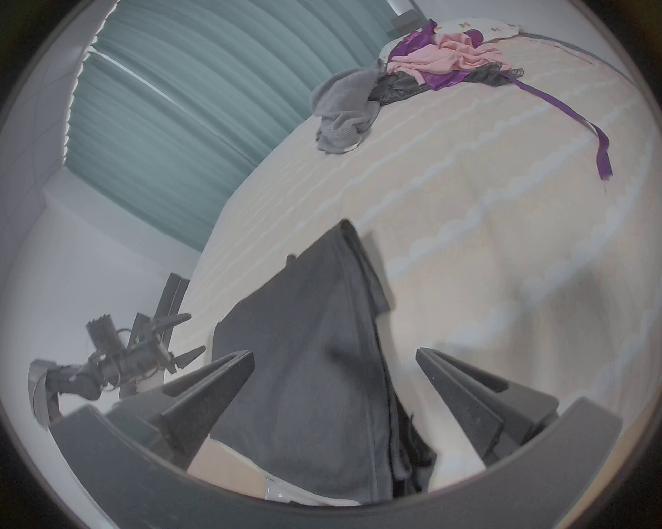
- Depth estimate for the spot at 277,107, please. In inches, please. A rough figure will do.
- 42 inches.
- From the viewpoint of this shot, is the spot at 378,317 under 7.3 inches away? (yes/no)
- Yes.
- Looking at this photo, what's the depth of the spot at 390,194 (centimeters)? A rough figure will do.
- 19 centimeters.
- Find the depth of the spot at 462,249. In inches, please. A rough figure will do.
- 5 inches.
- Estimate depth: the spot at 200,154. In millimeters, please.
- 1261 millimeters.
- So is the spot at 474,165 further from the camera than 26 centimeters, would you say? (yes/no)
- No.
